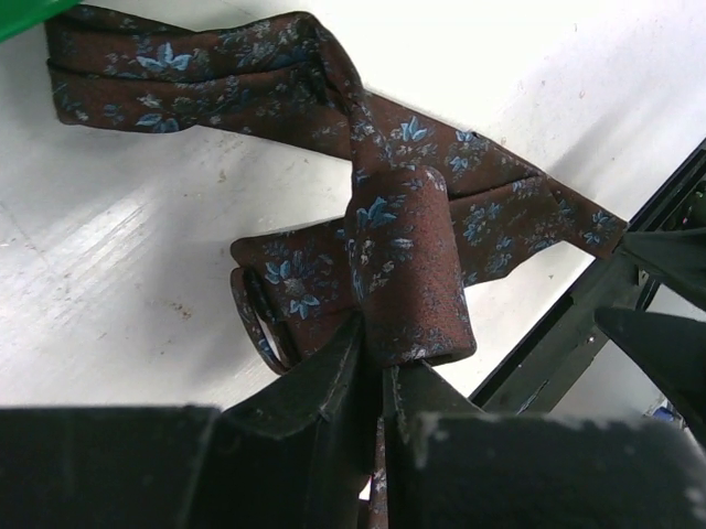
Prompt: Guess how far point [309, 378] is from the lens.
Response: Estimated at 3.6 in.

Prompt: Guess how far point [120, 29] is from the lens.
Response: Estimated at 6.0 in.

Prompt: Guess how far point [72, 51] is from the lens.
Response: Estimated at 5.8 in.

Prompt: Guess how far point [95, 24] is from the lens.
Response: Estimated at 5.9 in.

